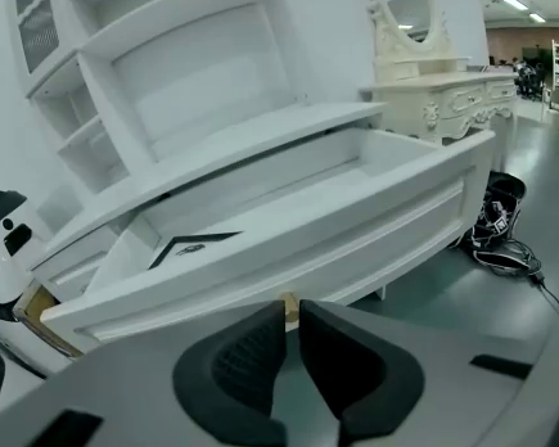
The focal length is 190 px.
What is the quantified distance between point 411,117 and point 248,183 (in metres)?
0.771

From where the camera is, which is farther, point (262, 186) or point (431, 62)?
point (431, 62)

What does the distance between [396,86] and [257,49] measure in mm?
649

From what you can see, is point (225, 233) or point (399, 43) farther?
point (399, 43)

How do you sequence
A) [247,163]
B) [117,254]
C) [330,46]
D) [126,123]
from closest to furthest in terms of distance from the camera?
[117,254]
[247,163]
[126,123]
[330,46]

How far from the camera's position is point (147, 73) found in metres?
0.638

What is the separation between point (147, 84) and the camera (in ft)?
2.173

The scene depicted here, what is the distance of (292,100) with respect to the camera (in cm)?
83.5

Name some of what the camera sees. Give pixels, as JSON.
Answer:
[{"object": "small tan knob", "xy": [289, 308]}]

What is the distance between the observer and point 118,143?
23.11 inches

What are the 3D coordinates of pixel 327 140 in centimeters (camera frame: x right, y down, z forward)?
(11.0, -19.3, 41.9)

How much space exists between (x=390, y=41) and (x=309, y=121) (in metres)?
0.994

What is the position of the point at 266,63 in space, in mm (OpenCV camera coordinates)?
(-69, -732, 726)

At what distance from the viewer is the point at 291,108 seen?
705mm

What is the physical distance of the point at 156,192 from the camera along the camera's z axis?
0.334 m

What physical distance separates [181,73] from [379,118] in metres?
0.856

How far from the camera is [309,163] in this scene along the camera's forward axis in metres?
0.448

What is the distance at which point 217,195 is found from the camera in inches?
17.59
